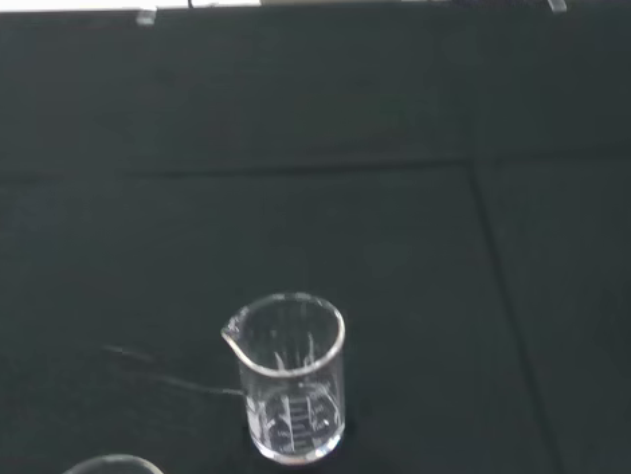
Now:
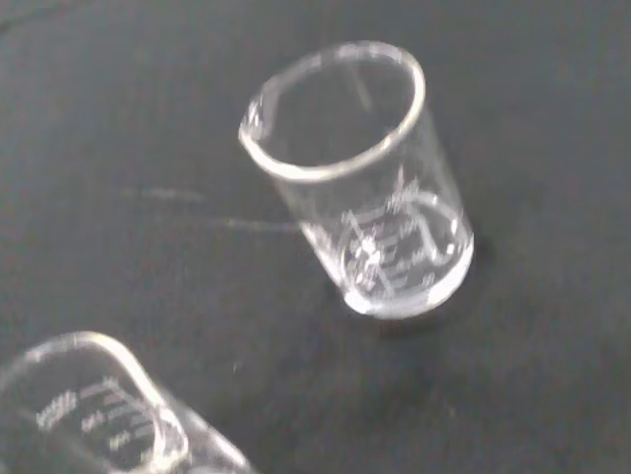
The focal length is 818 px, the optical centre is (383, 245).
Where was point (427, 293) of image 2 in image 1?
[314, 451]
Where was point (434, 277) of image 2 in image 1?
[320, 442]
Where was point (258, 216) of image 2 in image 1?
[194, 379]
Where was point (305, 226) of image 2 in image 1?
[251, 399]
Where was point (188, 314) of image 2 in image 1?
[137, 444]
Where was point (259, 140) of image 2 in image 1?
[236, 340]
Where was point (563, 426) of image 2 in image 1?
out of view
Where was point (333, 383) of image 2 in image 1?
out of view
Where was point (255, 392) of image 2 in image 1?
out of view
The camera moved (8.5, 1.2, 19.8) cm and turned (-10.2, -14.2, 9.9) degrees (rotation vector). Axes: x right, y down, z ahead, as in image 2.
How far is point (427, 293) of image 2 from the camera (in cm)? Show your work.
Match in image 1: (314, 451)
Lens distortion: small
Corrected for the turn = (314, 451) rotated by (10.2, 14.2, -9.9) degrees = (540, 294)
Shift in x = 540 − 427 = 113 px
Pixels from centre = 540 − 383 = 157 px
Depth = (focal length × move right − pixels from centre × move ahead) / shift = (818 × 8.5 − 157 × 19.8) / 113 = (6953 − 3108.6) / 113 = 3844.4 / 113 = 34.0 cm
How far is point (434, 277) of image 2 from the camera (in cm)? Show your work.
Match in image 1: (320, 442)
Lens distortion: small
Corrected for the turn = (320, 442) rotated by (10.2, 14.2, -9.9) degrees = (545, 285)
Shift in x = 545 − 434 = 111 px
Pixels from centre = 545 − 383 = 162 px
Depth = (focal length × move right − pixels from centre × move ahead) / shift = (818 × 8.5 − 162 × 19.8) / 111 = (6953 − 3207.6) / 111 = 3745.4 / 111 = 33.7 cm
